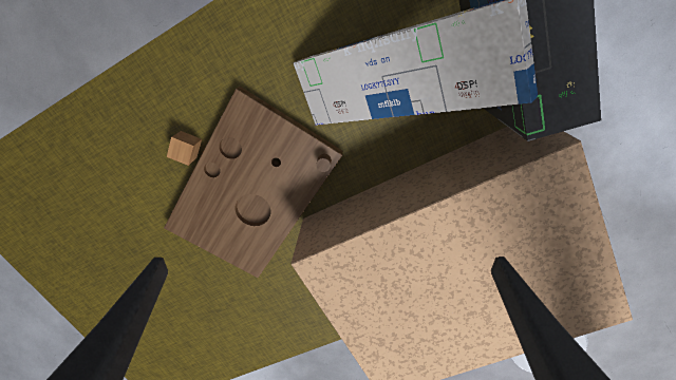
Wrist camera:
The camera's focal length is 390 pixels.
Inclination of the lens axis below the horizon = 66°
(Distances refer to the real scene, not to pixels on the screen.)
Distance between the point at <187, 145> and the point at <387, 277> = 231 mm
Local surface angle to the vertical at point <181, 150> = 90°
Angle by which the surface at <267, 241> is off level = 0°
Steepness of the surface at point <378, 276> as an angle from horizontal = 0°
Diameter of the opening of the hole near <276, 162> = 10 mm
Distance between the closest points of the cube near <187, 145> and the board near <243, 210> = 5 mm
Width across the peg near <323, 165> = 14 mm
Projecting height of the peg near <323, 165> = 14 mm
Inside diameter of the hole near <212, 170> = 17 mm
